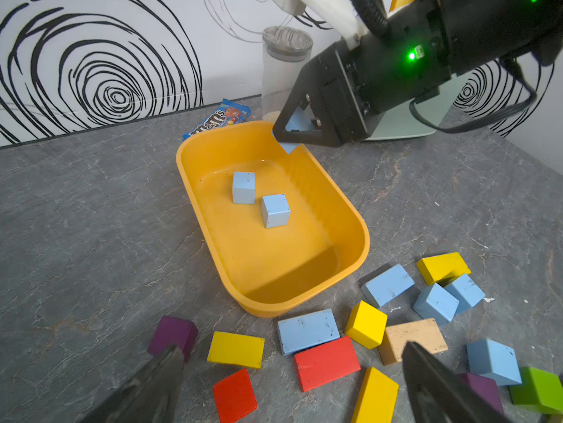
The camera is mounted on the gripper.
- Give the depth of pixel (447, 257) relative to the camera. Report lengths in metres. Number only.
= 0.308
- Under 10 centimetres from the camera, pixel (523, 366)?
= No
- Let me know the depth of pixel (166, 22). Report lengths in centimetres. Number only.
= 39.9
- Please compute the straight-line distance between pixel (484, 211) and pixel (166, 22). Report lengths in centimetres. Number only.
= 60.9
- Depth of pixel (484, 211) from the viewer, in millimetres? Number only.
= 387
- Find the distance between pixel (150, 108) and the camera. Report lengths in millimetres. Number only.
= 465
